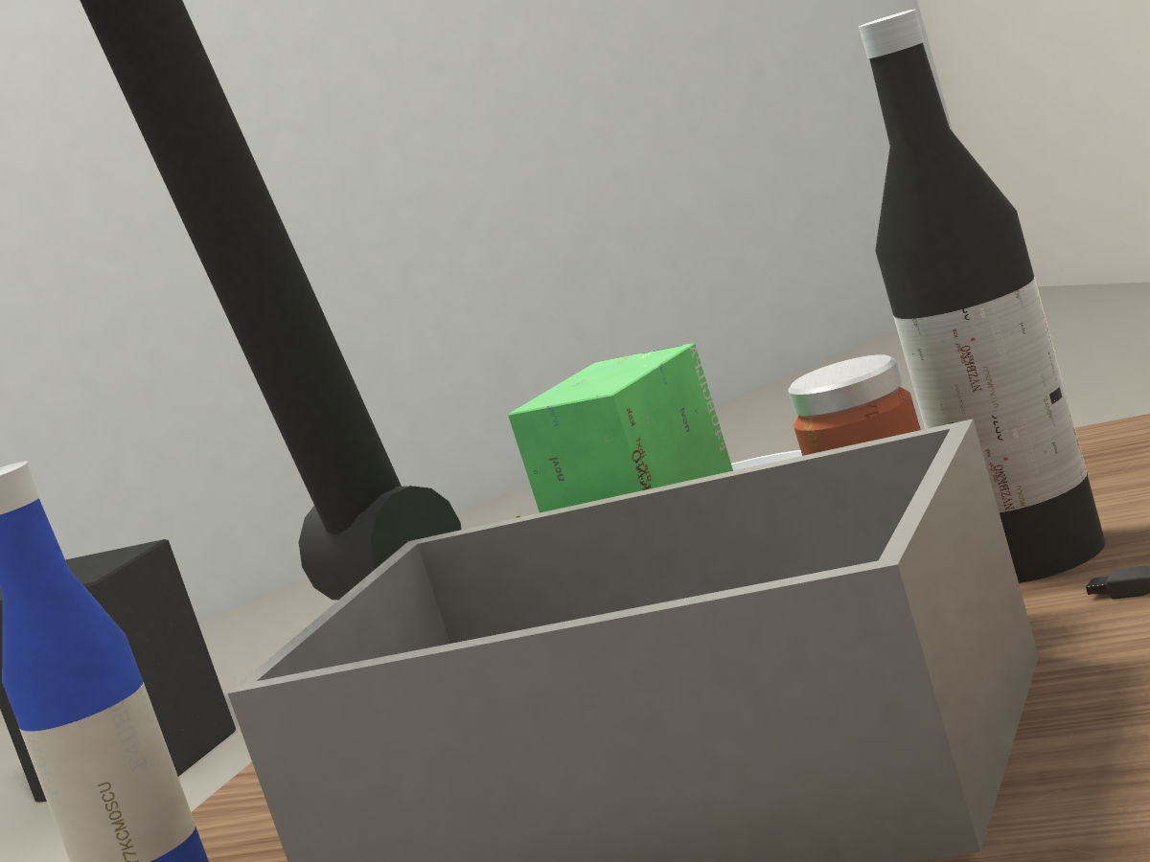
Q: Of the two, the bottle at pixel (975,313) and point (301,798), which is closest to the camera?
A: It's point (301,798).
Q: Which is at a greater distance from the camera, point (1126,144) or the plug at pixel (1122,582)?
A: Point (1126,144) is further away.
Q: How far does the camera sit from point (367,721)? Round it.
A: Depth: 0.87 metres.
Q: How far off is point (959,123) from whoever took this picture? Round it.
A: 5.23 metres from the camera.
